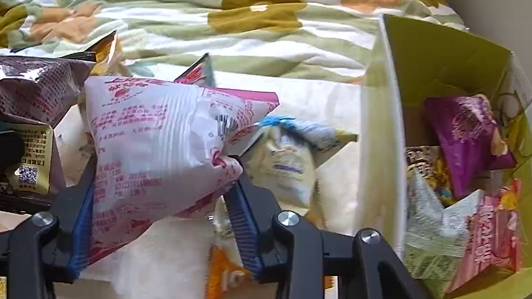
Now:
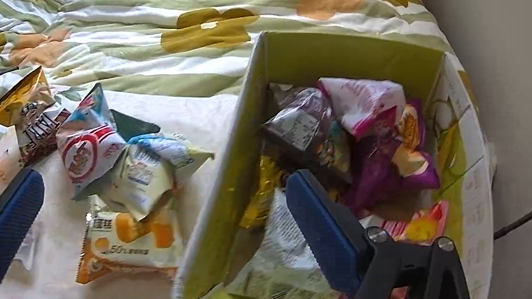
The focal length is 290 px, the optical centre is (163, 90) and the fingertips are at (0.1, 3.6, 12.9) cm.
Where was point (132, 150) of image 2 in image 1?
[275, 133]
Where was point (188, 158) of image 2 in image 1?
[335, 141]
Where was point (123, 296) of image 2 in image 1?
out of view
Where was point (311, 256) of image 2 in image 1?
[454, 223]
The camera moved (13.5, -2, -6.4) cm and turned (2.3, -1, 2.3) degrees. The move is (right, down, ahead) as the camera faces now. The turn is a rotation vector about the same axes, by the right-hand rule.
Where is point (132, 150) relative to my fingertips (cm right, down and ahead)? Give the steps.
Same point in image 1: (275, 133)
Lens distortion: small
Without the rotation = (275, 133) rotated by (-2.3, 1, -2.3) degrees = (284, 141)
Shift in x = 284 - 132 = 152 px
Pixels from centre = 284 - 163 = 121 px
Depth = (focal length * move right - pixels from centre * move ahead) / shift = (290 * 13.5 - 121 * (-6.4)) / 152 = (3915 - (-774.4)) / 152 = 4689.4 / 152 = 30.9 cm
Right of the camera = (x - centre x) * depth / focal length = (132 - 163) * 30.9 / 290 = -3.3 cm
Down from the camera = (y - centre y) * depth / focal length = (150 - 90) * 30.9 / 290 = 6.4 cm
From the fingertips = (right, down, depth) - fingertips = (-3.3, 6.4, 30.9) - (0.1, 3.6, 12.9) = (-3.4, 2.8, 18.0) cm
Between the fingers? no
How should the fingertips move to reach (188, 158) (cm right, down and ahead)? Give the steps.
Same point in image 1: (335, 141)
Lens distortion: too large to triangulate
Estimated depth ≈ 28.3 cm
Right of the camera ≈ 2.5 cm
Down from the camera ≈ 6.8 cm
From the fingertips = (right, down, depth) - fingertips = (2.5, 6.8, 28.3) - (0.1, 3.6, 12.9) = (2.4, 3.2, 15.4) cm
Between the fingers? no
